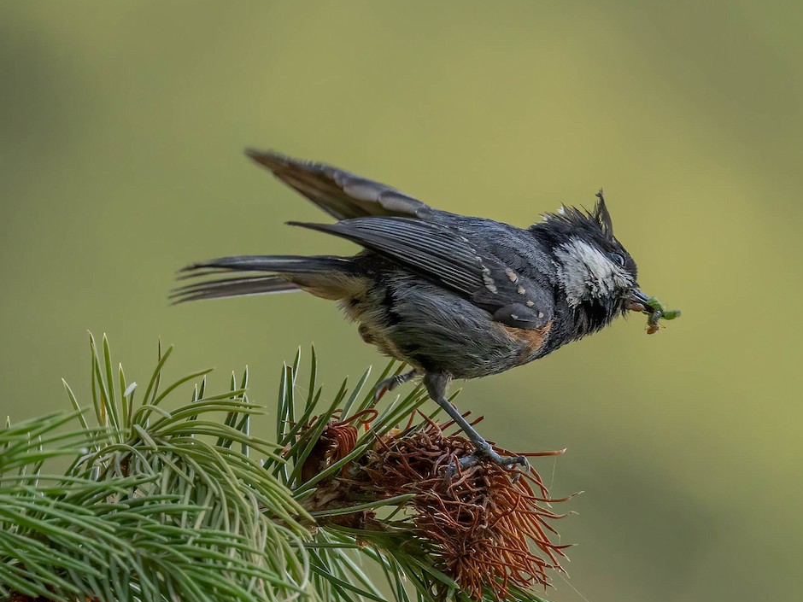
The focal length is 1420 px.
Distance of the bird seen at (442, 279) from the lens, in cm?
32.1 cm
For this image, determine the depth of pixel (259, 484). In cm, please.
21.1 cm
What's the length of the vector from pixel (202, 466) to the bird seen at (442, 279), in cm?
11.5 cm
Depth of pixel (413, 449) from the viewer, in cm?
24.0 cm
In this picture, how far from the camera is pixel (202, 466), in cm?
21.4 cm
